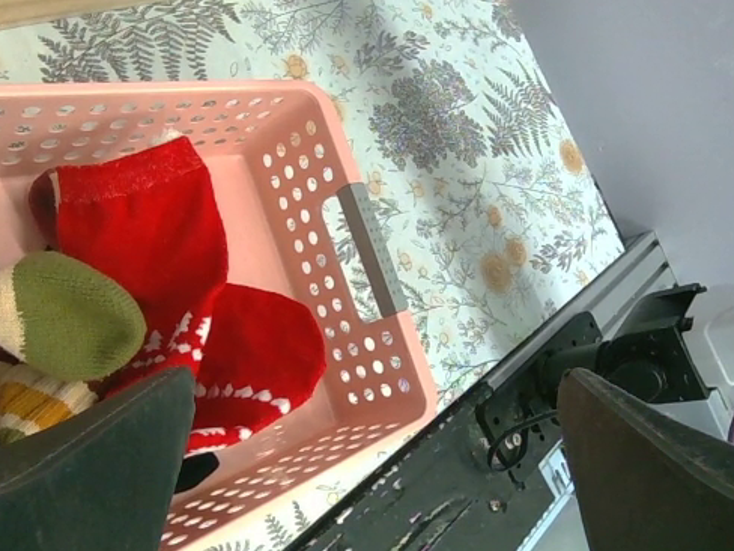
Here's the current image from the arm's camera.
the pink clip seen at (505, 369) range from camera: Can't see any pink clip
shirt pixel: Shirt not visible
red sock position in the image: (152, 232)
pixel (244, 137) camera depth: 41.2 centimeters
